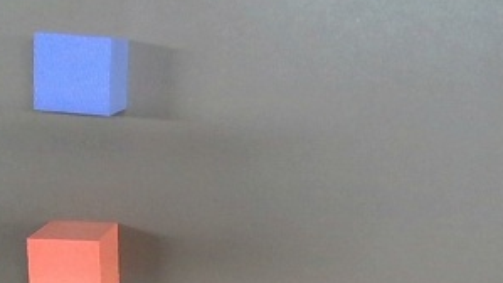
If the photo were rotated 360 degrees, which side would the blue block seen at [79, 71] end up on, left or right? left
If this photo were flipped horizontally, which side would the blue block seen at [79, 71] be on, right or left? right
